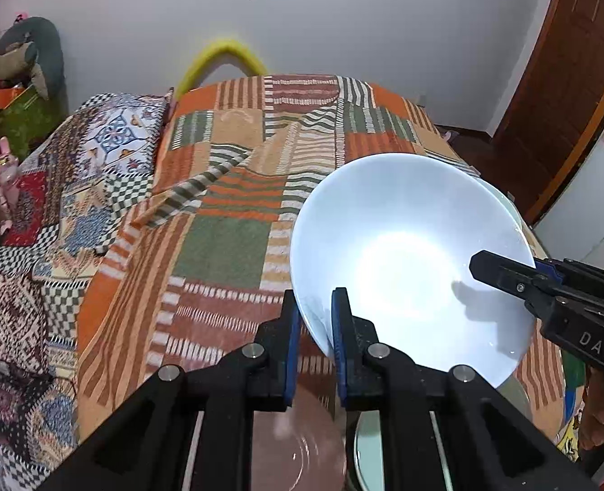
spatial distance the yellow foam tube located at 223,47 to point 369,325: 140 cm
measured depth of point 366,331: 9 cm
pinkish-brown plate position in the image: 290,459
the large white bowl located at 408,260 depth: 16 cm
